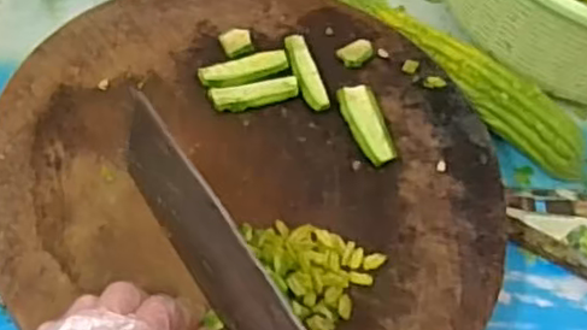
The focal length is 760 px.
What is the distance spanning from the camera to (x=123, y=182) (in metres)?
0.49

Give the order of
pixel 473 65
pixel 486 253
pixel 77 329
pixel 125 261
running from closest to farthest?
pixel 77 329 → pixel 125 261 → pixel 486 253 → pixel 473 65

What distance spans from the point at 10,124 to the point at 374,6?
12.06 inches

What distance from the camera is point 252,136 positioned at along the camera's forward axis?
529mm

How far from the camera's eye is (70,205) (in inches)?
18.66

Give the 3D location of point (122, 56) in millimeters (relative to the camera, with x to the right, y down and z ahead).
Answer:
(-124, -79, 542)

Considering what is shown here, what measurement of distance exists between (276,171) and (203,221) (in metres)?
0.13

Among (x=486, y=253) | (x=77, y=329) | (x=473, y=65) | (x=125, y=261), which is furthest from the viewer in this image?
(x=473, y=65)

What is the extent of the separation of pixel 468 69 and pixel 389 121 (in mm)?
85

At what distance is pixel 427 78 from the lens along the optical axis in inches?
22.66

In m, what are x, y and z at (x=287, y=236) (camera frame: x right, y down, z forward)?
(-0.005, 0.045, 0.490)

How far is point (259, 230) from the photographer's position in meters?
0.49

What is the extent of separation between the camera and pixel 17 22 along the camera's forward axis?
1.974 ft

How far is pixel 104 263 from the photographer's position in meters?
0.46

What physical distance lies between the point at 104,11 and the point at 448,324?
325 millimetres

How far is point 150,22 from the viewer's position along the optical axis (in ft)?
1.84

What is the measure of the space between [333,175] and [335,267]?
0.07m

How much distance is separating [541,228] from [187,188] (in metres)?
0.30

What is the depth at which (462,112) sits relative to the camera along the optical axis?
571 mm

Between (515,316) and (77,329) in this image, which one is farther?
(515,316)

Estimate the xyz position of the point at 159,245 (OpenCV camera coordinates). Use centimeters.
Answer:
(-8.4, 5.0, 47.0)

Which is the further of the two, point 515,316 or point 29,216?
point 515,316

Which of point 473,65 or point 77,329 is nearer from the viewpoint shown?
point 77,329
